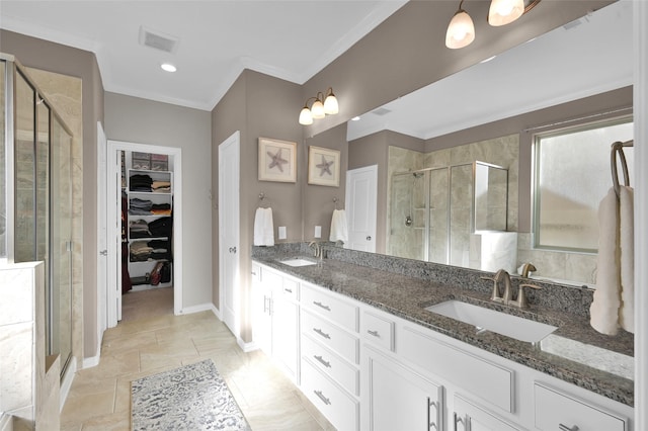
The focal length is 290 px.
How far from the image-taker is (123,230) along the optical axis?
4.59m

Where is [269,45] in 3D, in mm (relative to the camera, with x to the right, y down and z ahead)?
(-466, -1466, 2469)

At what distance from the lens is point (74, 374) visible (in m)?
2.32

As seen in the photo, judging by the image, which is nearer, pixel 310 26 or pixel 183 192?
pixel 310 26

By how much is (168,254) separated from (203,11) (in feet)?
13.3

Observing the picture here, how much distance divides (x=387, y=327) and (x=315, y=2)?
2114mm

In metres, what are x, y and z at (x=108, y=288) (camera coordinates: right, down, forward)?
(-2.42, 0.83, 3.23)

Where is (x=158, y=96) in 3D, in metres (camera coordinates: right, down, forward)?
(-1.98, -1.42, 3.44)

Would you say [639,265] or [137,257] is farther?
[137,257]

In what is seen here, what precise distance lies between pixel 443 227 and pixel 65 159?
289 centimetres

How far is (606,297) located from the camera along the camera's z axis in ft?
2.67

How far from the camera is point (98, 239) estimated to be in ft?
8.62

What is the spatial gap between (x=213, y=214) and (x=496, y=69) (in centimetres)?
338

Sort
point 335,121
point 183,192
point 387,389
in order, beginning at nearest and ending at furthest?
point 387,389, point 335,121, point 183,192

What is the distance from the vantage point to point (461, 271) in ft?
5.33

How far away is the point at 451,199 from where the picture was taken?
1.70 meters

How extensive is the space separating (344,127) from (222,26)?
1.23m

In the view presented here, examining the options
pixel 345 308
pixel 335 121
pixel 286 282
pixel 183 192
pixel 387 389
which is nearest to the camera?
pixel 387 389

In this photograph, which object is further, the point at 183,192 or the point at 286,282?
the point at 183,192

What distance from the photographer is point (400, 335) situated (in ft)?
4.12

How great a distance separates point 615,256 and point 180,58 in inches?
129

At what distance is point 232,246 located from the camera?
3051mm

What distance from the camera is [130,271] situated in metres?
4.83
